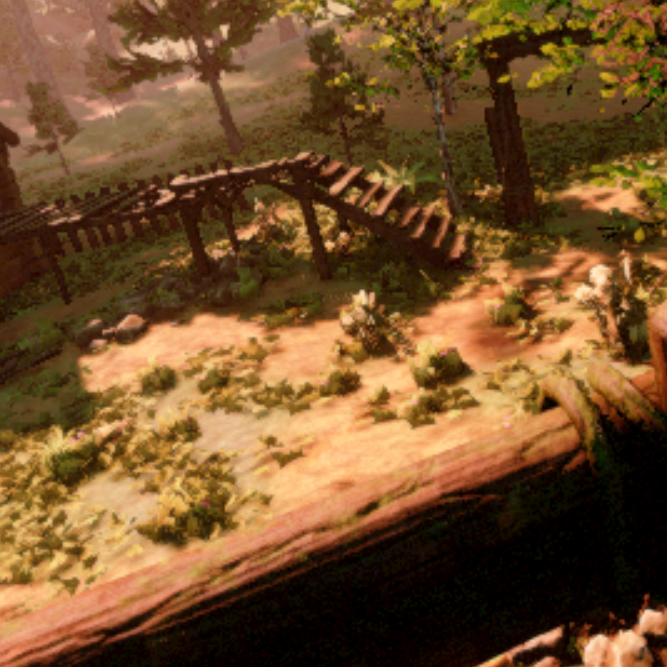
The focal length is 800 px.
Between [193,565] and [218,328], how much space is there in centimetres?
1143

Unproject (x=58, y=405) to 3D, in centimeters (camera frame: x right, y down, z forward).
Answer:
(-357, 82, 1224)

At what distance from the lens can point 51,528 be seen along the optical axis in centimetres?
934

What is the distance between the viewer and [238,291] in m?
13.6

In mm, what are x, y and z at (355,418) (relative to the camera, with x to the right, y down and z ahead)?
(328, 903, 9648)

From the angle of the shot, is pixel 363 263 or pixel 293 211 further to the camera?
pixel 293 211

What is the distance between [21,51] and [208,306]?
42.1 metres

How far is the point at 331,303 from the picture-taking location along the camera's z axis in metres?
12.9

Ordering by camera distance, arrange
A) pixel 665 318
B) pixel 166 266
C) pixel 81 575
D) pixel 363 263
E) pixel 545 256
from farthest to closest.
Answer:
pixel 166 266 > pixel 363 263 > pixel 545 256 > pixel 81 575 > pixel 665 318

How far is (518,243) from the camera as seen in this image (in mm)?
13269

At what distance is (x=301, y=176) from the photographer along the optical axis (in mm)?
12957

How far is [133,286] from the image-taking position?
15991 millimetres

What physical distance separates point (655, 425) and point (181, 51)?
58.9 m

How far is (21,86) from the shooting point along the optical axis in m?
51.5

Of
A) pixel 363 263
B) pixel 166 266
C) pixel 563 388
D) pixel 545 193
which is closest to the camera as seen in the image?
pixel 563 388

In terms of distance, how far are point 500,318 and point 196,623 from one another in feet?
32.1

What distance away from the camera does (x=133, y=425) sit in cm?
1105

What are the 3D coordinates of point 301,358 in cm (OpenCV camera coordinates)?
(-36, 26, 1157)

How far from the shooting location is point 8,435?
1146 centimetres

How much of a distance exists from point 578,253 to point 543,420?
37.8ft

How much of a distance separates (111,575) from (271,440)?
2.10m

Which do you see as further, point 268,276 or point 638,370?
point 268,276

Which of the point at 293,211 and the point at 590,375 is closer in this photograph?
the point at 590,375
